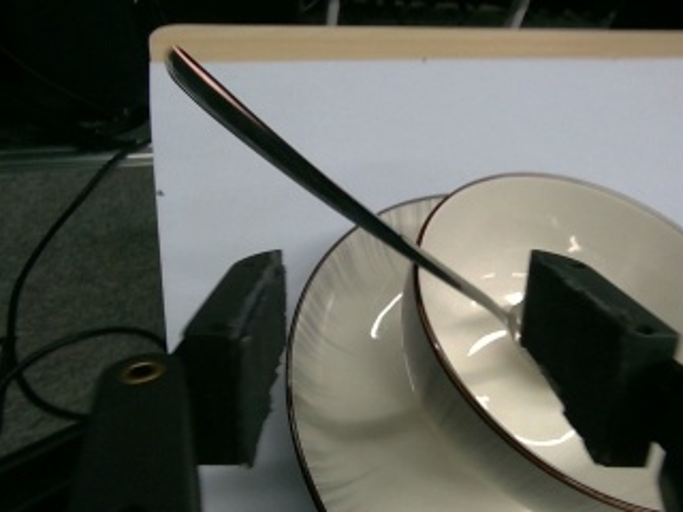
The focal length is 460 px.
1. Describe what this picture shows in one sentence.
An open black gripper hovers over a cream bowl with a metal utensil in it, set on a matching dark-rimmed plate on a white surface with a wooden edge.
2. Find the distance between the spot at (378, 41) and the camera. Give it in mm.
411
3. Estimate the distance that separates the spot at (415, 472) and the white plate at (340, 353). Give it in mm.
50
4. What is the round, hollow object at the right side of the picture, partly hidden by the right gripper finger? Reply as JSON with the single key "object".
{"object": "bowl"}
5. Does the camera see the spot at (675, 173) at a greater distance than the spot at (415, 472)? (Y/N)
Y
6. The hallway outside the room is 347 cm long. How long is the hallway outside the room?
347 cm
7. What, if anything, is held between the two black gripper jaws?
Nothing, the jaws are open
